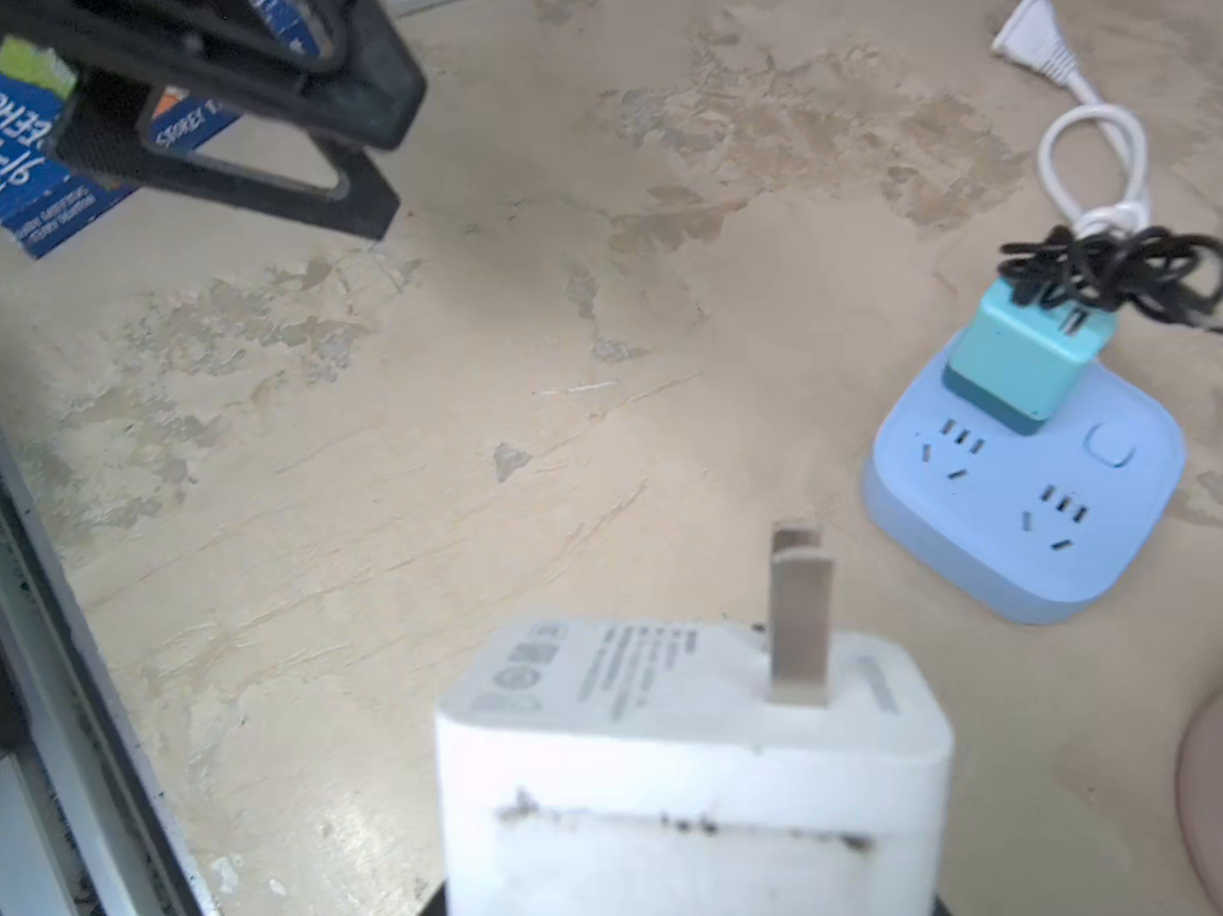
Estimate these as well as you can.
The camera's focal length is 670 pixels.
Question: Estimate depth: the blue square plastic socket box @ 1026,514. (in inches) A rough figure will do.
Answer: Roughly 10 in from the viewpoint.

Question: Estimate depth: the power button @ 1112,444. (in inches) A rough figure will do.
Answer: Roughly 10 in from the viewpoint.

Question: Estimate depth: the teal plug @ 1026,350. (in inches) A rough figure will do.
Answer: Roughly 9 in from the viewpoint.

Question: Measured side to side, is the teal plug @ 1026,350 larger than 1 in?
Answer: yes

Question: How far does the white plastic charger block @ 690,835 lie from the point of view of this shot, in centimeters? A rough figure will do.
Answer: The white plastic charger block @ 690,835 sits about 6 cm away.

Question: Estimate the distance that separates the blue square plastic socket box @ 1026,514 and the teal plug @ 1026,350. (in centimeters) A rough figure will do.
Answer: My estimate is 6 cm.

